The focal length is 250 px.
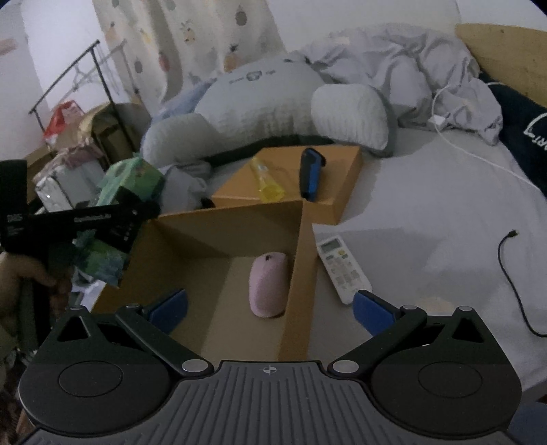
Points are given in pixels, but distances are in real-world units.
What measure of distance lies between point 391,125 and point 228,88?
49.4 centimetres

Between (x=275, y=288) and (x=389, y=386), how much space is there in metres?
0.304

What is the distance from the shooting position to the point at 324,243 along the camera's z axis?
0.404m

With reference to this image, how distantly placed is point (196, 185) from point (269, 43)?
1.004 m

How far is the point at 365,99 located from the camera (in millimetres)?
541

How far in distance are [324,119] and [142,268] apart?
56.0 centimetres

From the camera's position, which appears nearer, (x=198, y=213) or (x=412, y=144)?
(x=198, y=213)

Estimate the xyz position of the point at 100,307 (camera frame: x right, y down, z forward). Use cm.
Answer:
(-24.8, 11.4, 30.1)

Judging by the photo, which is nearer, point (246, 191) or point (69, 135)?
point (246, 191)

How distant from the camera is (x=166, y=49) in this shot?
1.129 meters

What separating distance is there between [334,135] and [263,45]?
34.54 inches

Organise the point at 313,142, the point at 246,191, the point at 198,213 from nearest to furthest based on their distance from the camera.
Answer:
the point at 198,213
the point at 246,191
the point at 313,142

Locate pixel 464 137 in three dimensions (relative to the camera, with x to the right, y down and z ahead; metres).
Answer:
(0.566, -0.268, 0.560)

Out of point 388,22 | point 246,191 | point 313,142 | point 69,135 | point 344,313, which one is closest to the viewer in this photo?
point 344,313

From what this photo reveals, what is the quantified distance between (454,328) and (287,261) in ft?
1.080

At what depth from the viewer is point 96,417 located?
0.105ft

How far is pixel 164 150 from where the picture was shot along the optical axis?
64.0cm

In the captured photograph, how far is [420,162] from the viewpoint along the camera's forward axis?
0.522 m

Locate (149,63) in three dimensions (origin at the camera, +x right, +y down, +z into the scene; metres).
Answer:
(-0.733, -0.997, 1.191)

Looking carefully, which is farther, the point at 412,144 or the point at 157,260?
the point at 412,144

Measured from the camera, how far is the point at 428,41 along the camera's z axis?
0.705m

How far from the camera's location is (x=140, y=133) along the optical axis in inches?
59.24

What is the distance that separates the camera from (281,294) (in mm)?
342
